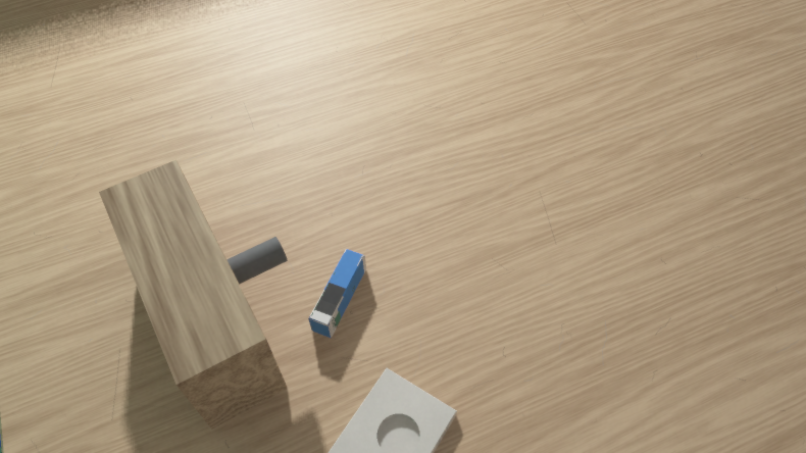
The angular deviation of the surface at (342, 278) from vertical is 90°.
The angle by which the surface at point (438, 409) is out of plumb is 90°.
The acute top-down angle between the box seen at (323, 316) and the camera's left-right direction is 68°.
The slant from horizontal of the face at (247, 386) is 90°.
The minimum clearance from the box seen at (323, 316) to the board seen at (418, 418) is 0.043 metres.
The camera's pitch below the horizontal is 56°.
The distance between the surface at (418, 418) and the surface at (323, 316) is 0.086 metres.
